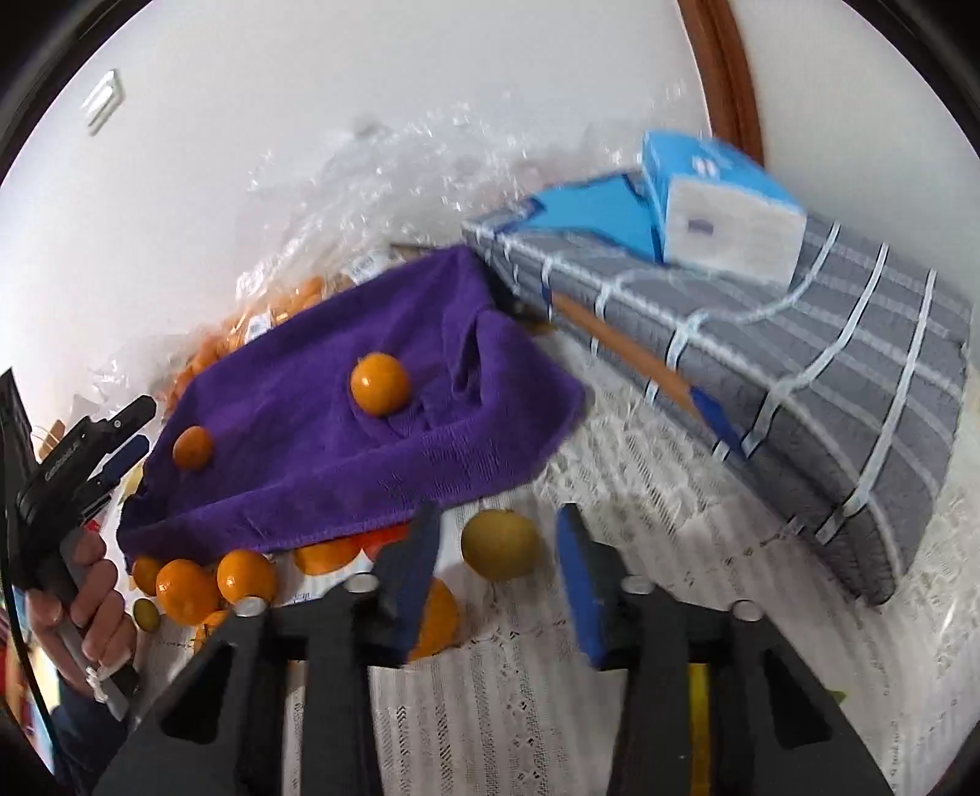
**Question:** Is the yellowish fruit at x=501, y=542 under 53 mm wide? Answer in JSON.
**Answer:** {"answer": true}

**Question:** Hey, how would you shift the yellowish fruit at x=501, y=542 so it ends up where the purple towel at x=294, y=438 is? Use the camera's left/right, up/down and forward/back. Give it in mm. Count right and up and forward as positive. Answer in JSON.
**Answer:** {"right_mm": -136, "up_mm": 28, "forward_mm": 105}

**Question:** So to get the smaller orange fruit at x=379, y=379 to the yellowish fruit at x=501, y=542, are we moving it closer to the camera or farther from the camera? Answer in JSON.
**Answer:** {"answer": "closer"}

